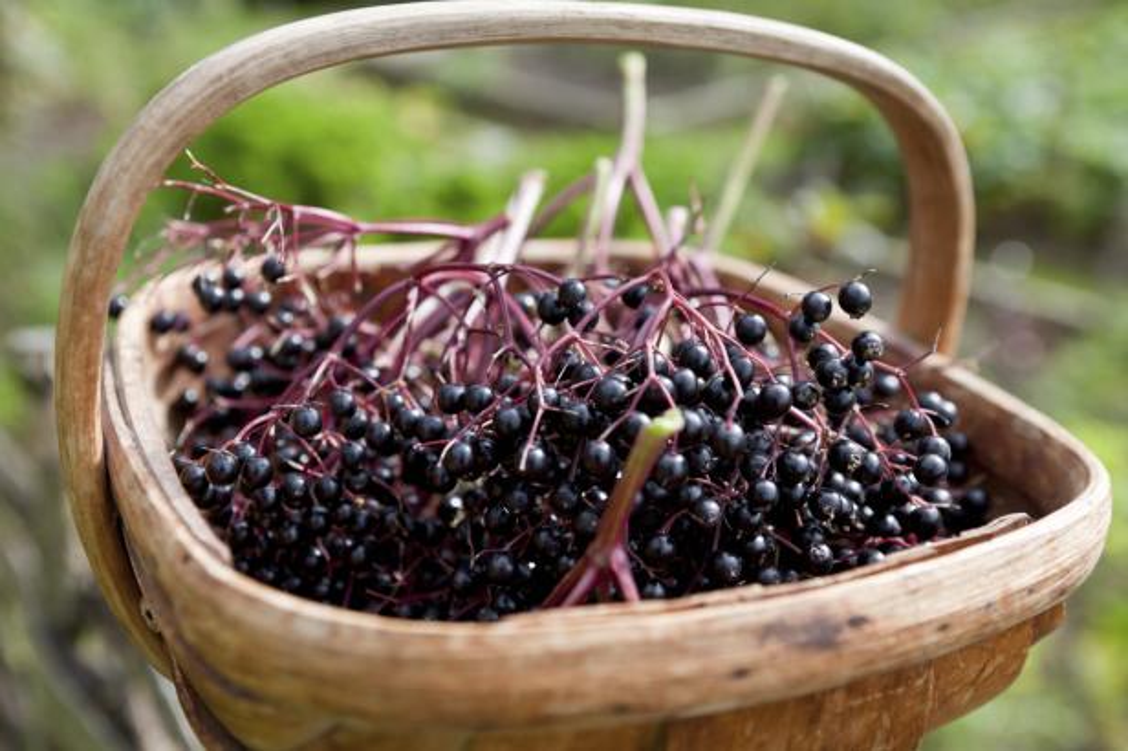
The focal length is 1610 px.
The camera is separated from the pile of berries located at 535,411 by 30.1 centimetres.
